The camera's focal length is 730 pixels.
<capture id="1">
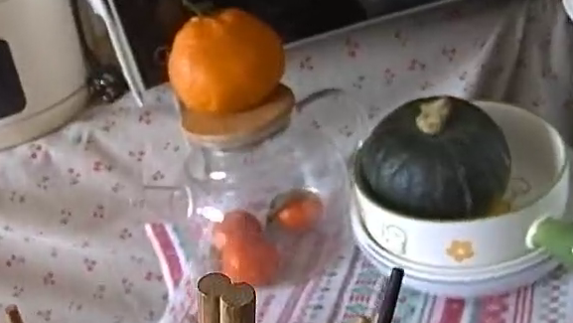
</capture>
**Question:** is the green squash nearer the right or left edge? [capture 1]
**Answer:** Right

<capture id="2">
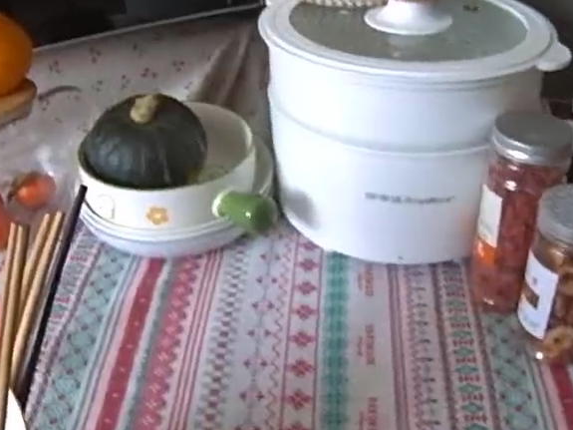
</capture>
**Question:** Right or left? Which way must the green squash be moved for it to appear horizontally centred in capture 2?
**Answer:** Right

